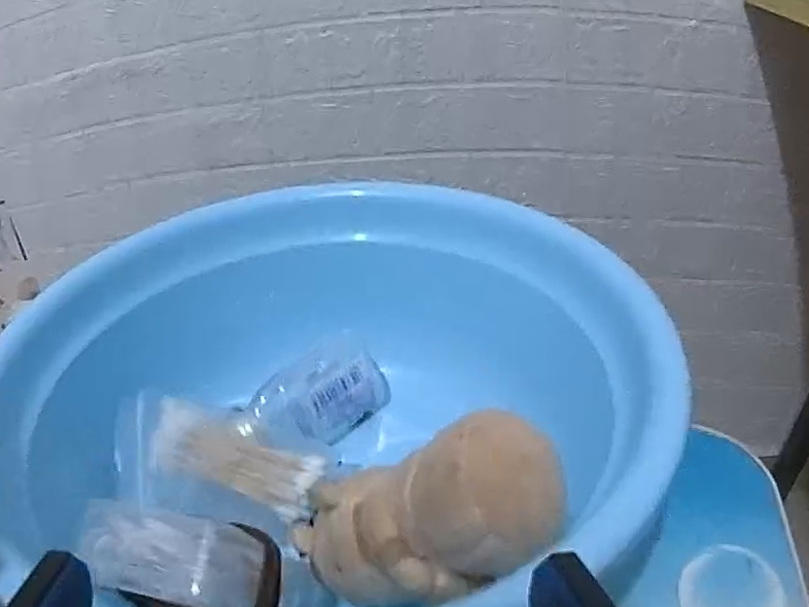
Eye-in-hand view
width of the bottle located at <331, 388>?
A gripper closing on the bottle located at <331, 388> needs an opening of about 39 mm.
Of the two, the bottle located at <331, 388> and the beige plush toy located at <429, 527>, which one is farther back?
Of the two, the bottle located at <331, 388> and the beige plush toy located at <429, 527>, the farther is the bottle.
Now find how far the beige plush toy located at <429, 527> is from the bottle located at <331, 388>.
As the crow flies, the bottle located at <331, 388> to the beige plush toy located at <429, 527> is 131 mm.
